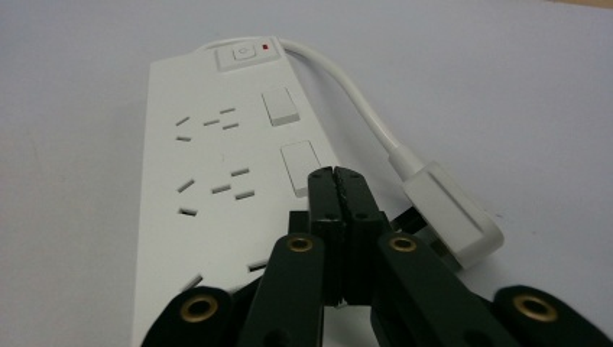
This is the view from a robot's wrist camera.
Locate the white plug and estimate the distance from the camera (inches).
[453, 213], 4.1 inches
